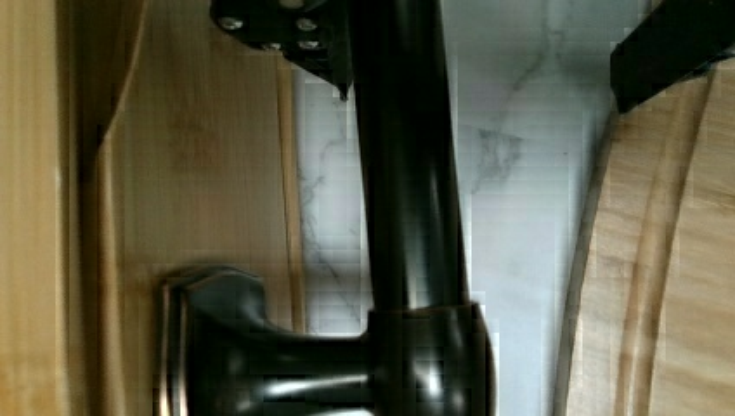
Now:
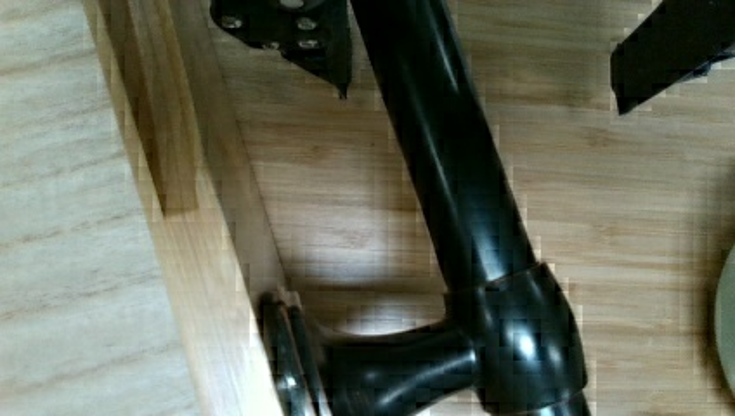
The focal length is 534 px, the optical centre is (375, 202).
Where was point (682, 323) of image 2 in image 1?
out of view
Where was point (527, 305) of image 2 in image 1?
moved
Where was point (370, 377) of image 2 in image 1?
moved
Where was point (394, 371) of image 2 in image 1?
moved
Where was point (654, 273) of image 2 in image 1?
out of view
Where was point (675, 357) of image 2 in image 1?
out of view
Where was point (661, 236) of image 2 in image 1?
out of view
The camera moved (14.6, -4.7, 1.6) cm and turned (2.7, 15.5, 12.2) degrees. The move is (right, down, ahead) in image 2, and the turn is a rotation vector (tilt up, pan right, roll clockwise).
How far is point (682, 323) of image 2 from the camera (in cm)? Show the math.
Match in image 1: out of view, so can't triangulate
Depth ≈ 19.7 cm
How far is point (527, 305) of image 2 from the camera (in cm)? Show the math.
Match in image 1: it moved, so can't triangulate
Depth ≈ 12.2 cm
